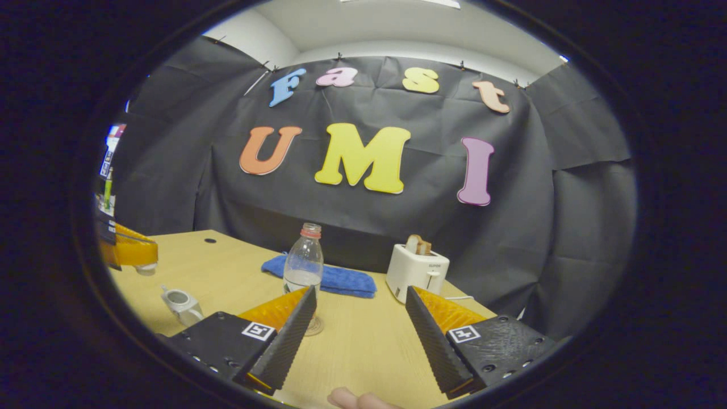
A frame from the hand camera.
Query: Which sits in front relative to the camera, the surface at column 365, row 124 or the surface at column 481, row 269?
Result: The surface at column 481, row 269
Query: The surface at column 366, row 170 is how far from the camera? A rough figure will do.
Result: About 28 inches
Query: Between the surface at column 488, row 171 and the surface at column 414, row 219, what's the distance? A rough figure will do.
Result: About 15 inches
Query: What's the camera's distance to the surface at column 488, row 171? A rough figure will do.
Result: About 23 inches
